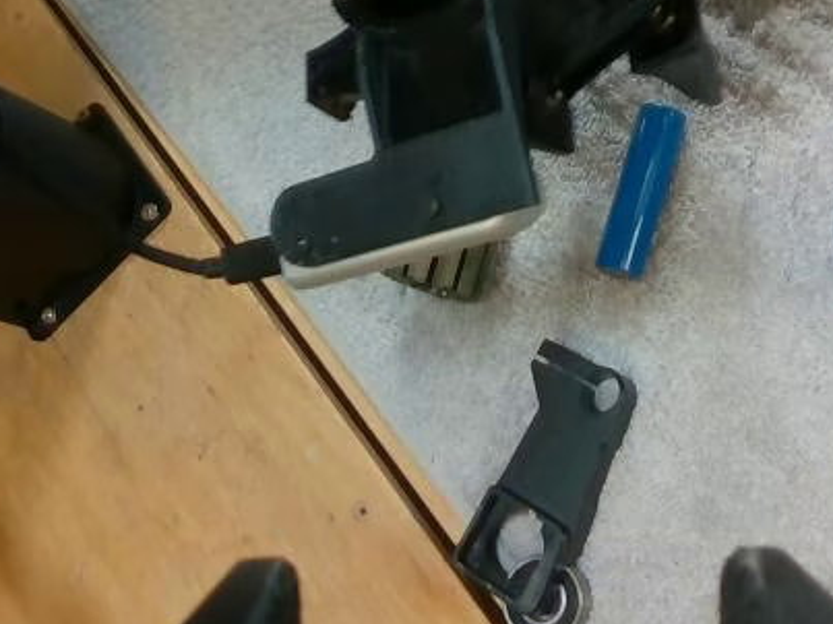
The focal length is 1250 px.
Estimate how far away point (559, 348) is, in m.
0.468
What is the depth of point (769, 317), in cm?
45.0
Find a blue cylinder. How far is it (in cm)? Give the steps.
Pixel: (662, 129)
Edge pixels: (618, 276), (667, 107)
Apparent size = √((667 - 618)² + (276 - 107)²) = 176 px
Physical size ≈ 6.6 cm
Depth = focal length × physical size / apparent size = 1250 × 6.6 / 176 = 46.9 cm
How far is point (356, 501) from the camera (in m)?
0.504
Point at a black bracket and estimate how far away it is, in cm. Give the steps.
Pixel: (557, 472)
Edge pixels: (499, 599), (594, 365)
Apparent size = √((594 - 499)² + (599 - 365)²) = 253 px
Physical size ≈ 9.1 cm
Depth = focal length × physical size / apparent size = 1250 × 9.1 / 253 = 45.0 cm
